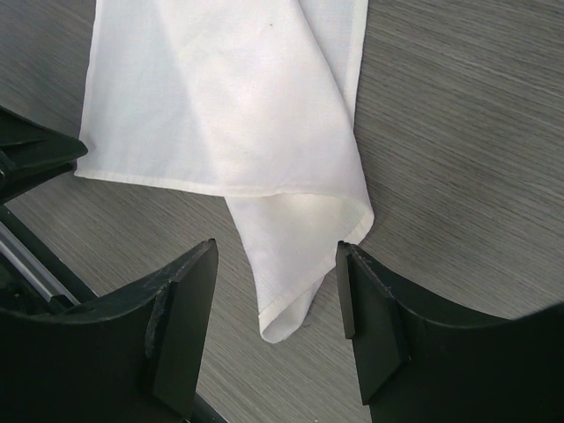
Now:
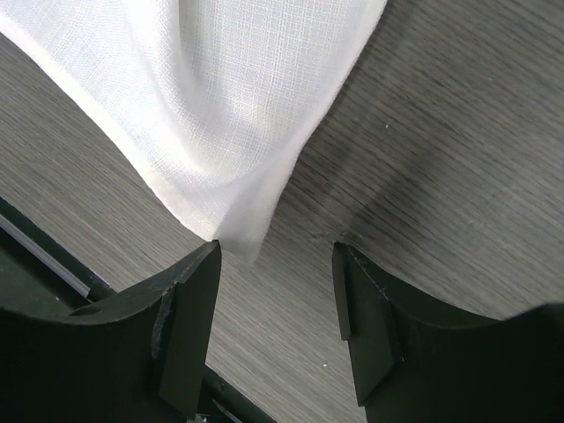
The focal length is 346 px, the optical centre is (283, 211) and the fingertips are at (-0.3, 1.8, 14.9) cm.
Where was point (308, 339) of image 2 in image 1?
[304, 400]
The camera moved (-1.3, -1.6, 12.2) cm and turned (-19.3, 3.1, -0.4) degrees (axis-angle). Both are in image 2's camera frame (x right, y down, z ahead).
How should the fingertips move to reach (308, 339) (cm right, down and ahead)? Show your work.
Same point in image 1: (304, 400)
Lens distortion: small
Without the rotation = (304, 400) rotated by (19.3, -3.1, 0.4) degrees = (283, 268)
Shift in y = 268 - 339 = -71 px
Pixels from centre = 268 - 211 = 57 px
Depth = (focal length * move down - pixels from centre * move ahead) / shift = (346 * (-1.6) - 57 * 12.2) / (-71) = (-553.6 - 695.4) / (-71) = -1249 / (-71) = 17.6 cm
Right of the camera = (x - centre x) * depth / focal length = (308 - 283) * 17.6 / 346 = 1.3 cm
Down from the camera = (y - centre y) * depth / focal length = (339 - 211) * 17.6 / 346 = 6.5 cm
Offset = (right, down, depth) - fingertips = (1.3, 6.5, 17.6) - (-0.3, 1.8, 14.9) = (1.6, 4.7, 2.7) cm
Between the fingers? no
